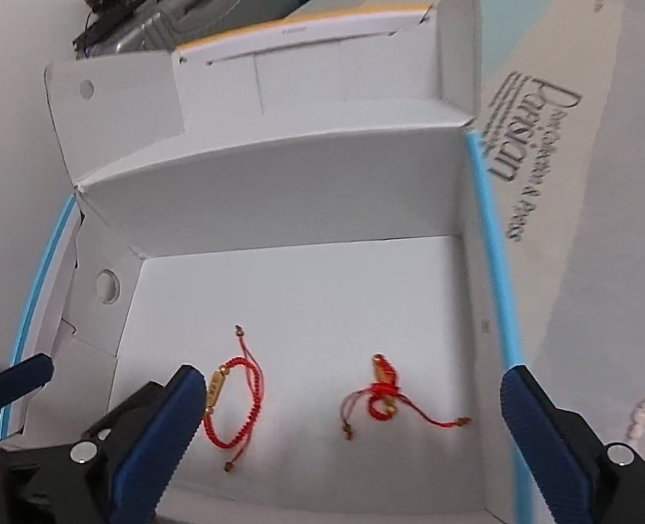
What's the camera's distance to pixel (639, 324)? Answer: 23.4 cm
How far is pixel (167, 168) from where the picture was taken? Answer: 28.1 cm
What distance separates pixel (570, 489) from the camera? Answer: 6.2 cm
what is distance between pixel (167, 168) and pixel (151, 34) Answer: 44.5 cm
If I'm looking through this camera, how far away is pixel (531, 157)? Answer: 34.5 cm
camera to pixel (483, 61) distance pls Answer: 44.8 cm
